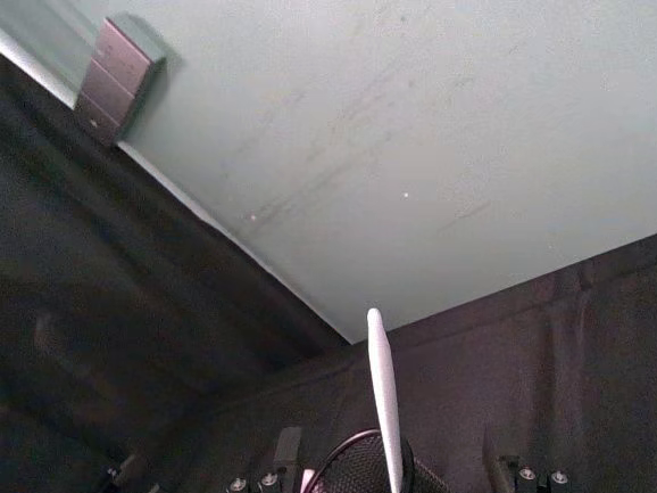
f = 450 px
A gripper closing on the wall socket plate seen at column 119, row 74 needs an opening of about 102 mm.
The distance between the lens and the spoon seen at column 387, row 422 is 210 mm.
